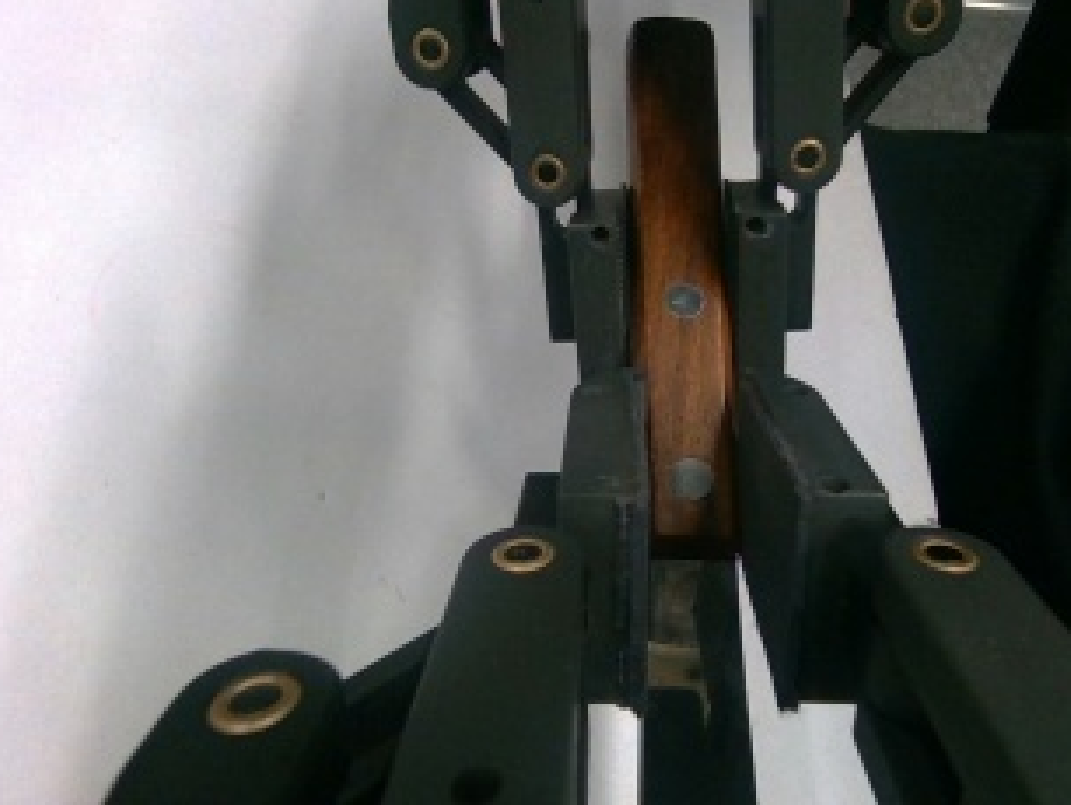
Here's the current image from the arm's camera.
Prompt: The wooden handle width? Answer in cm. Just the number.
Response: 1.2

Prompt: Depth reading at the wooden handle? Answer in cm. Just the number.
Response: 9.7

